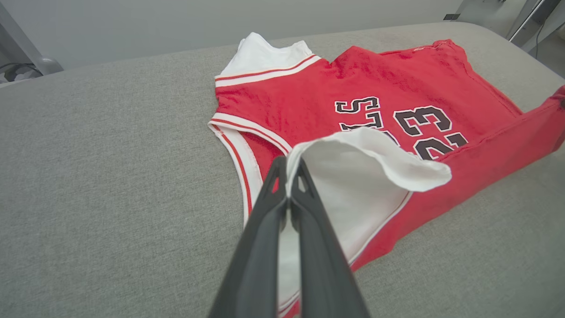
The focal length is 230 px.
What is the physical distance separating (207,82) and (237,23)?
1.126 ft

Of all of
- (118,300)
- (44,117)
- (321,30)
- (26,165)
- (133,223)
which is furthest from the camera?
(321,30)

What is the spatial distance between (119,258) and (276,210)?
0.19 metres

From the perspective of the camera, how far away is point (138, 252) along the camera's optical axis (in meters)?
0.19

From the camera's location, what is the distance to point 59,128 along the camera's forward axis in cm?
25.0

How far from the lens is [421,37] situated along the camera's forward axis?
45.0 centimetres

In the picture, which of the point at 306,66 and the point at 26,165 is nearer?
the point at 26,165

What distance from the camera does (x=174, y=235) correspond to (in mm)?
201

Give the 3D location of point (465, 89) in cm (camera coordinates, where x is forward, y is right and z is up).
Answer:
(34.4, 28.6, 10.9)

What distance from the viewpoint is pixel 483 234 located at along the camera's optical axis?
9.18 inches

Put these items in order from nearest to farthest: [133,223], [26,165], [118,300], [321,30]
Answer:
[118,300] → [133,223] → [26,165] → [321,30]

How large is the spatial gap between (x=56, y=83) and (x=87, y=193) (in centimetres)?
21.1

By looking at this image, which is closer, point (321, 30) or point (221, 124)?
point (221, 124)

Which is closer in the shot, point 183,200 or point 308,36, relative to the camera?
point 183,200

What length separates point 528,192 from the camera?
0.868 ft

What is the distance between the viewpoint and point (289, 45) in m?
0.40

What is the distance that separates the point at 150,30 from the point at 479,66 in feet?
2.29

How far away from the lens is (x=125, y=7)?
45.9 centimetres

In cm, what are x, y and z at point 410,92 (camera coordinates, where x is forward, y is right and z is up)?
(32.1, 18.3, 9.5)

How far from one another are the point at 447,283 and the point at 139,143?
1.109 ft

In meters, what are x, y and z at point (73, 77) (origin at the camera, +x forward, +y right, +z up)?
(0.308, -0.302, 0.117)

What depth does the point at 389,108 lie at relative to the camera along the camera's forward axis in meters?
0.30
